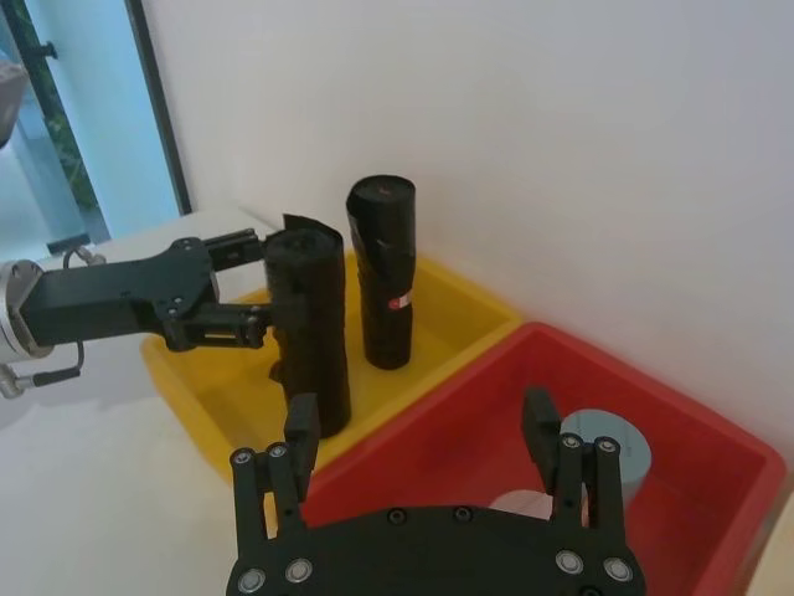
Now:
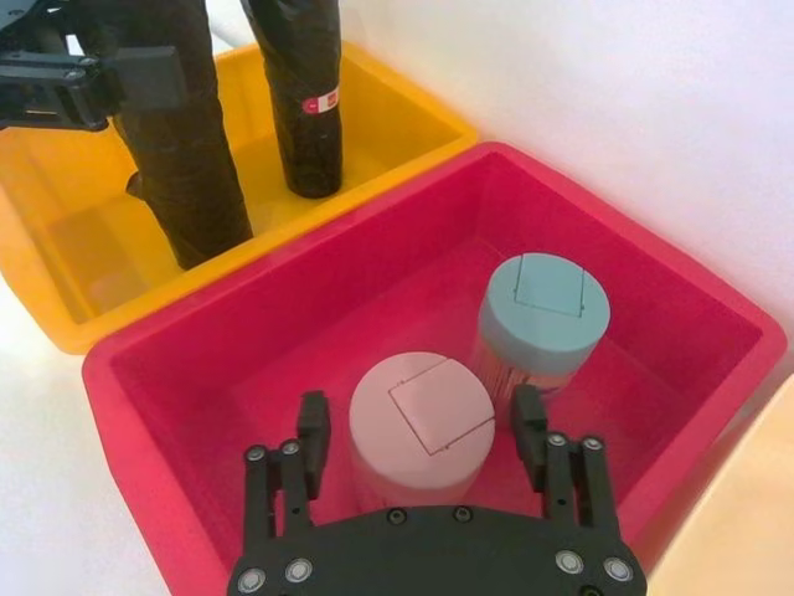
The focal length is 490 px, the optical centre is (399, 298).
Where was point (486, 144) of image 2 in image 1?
[530, 324]
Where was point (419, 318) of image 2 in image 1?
[493, 464]
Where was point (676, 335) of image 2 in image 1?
[701, 466]
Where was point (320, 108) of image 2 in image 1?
[401, 304]
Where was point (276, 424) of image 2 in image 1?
hidden
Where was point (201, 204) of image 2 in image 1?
[327, 384]
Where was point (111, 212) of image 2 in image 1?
[232, 390]
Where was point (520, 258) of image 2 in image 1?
[576, 415]
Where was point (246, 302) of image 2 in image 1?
[374, 460]
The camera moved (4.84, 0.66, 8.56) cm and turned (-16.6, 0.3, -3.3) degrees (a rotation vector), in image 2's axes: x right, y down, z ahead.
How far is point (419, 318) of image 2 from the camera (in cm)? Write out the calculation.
Same point in image 1: (493, 464)
Lens distortion: small
Without the rotation = (493, 464) rotated by (16.6, -0.3, 3.3) degrees = (480, 321)
Disparity in x = 480 - 419 = 61 px
Pixels from centre = 480 - 399 = 81 px
Depth = (focal length * move right - pixels from centre * move ahead) / disparity = (490 * 4.84 - 81 * 8.56) / 61 = (2371.6 - 693.36) / 61 = 1678.24 / 61 = 27.5 cm
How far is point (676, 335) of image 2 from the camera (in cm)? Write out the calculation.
Same point in image 1: (701, 466)
Lens distortion: small
Without the rotation = (701, 466) rotated by (16.6, -0.3, 3.3) degrees = (675, 333)
Disparity in y = 333 - 335 = -2 px, too small to triangulate
Depth by eye: about 23.5 cm
